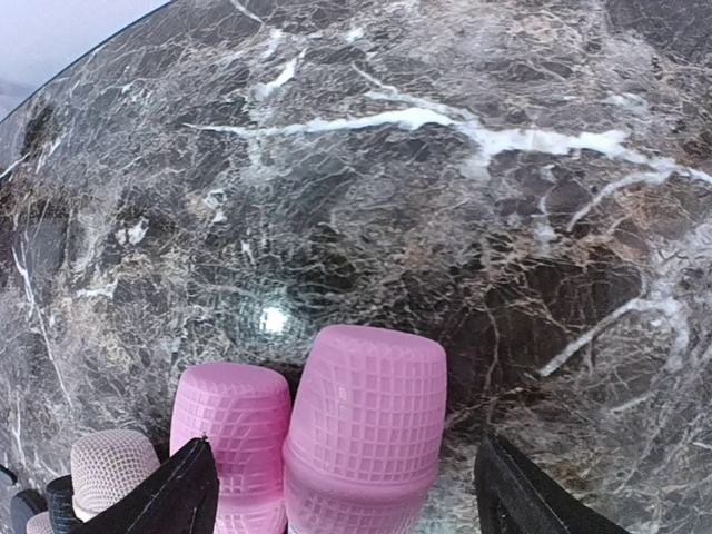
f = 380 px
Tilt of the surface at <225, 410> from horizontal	29°
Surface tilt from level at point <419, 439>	47°
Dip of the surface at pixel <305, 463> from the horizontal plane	20°
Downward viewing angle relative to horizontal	70°
